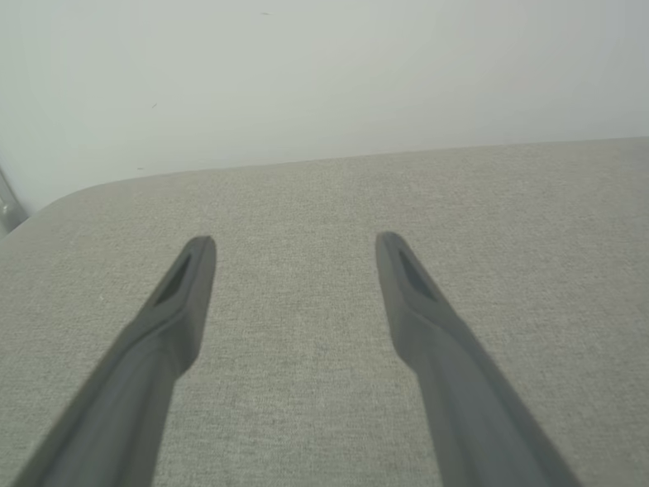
How far does the pale wall @ 317,56 lie from the point of view of this shot? I need it in inches.
24.0 inches
What is the depth value of point 465,282? I need it in inches.
11.1 inches
Camera distance of point 552,23? I need it in inches.
22.3 inches
